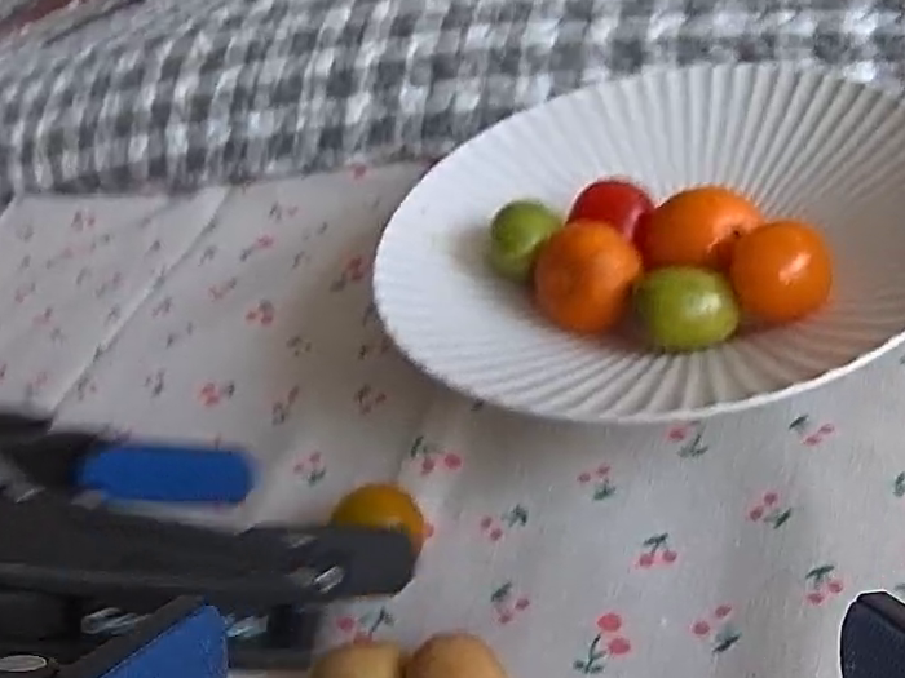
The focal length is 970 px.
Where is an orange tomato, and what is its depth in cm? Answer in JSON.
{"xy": [588, 269], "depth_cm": 31.3}
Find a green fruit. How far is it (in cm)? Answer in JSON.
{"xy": [681, 304], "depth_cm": 29.8}
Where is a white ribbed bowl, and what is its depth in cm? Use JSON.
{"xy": [833, 153], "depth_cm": 35.7}
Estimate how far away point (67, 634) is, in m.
0.160
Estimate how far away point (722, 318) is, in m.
0.298
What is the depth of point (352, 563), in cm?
22.1
